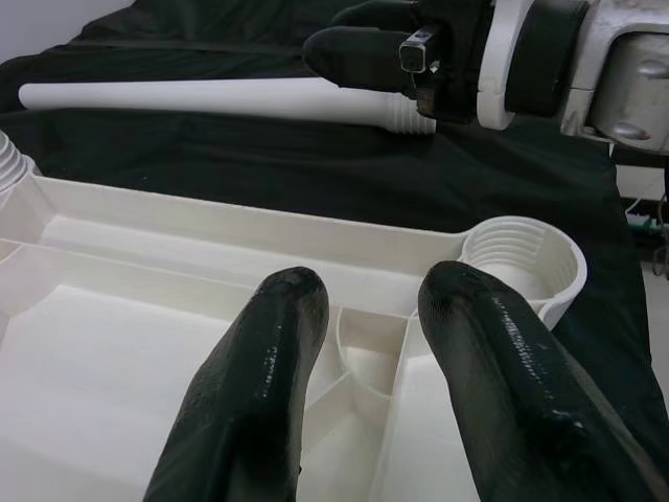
The camera is separated from point (x=346, y=62) by 0.195 meters.
The camera is separated from point (x=125, y=298) by 0.261 meters.
The camera is separated from point (x=123, y=165) by 0.396 meters.
